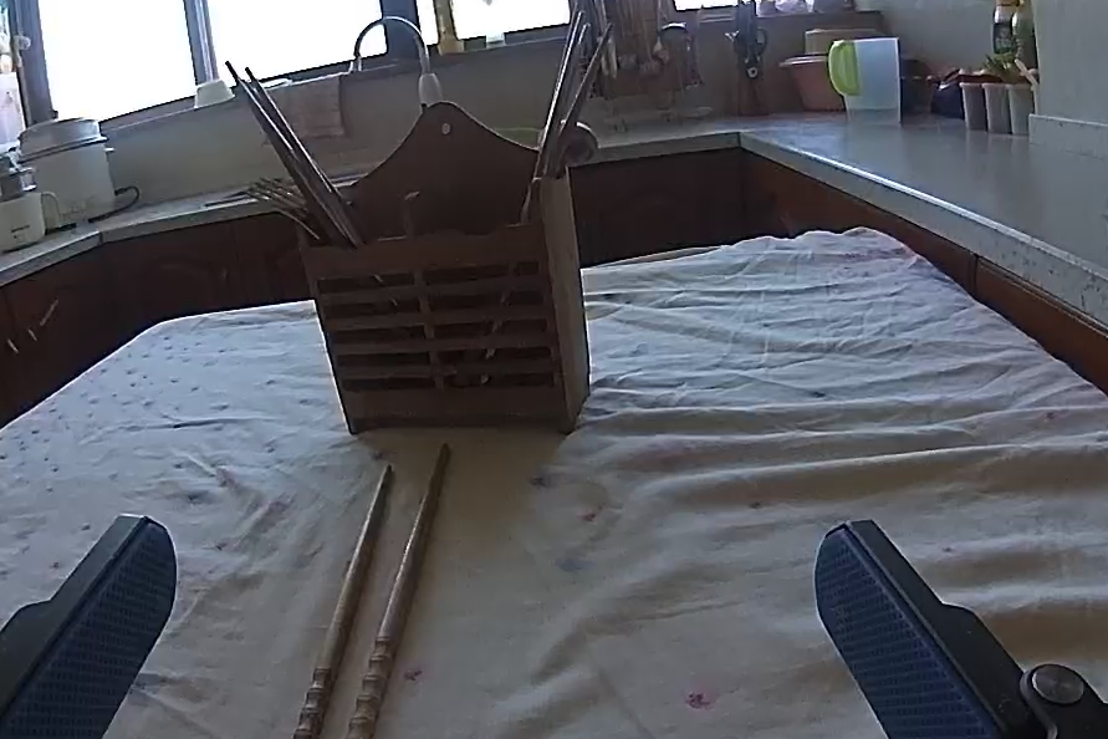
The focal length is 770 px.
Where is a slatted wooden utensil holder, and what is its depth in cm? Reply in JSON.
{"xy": [459, 317], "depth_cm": 41.7}
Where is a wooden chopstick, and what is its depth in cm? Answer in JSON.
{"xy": [362, 728], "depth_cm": 21.3}
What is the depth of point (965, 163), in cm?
73.5
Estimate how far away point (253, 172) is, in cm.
210.7
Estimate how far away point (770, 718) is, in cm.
19.4
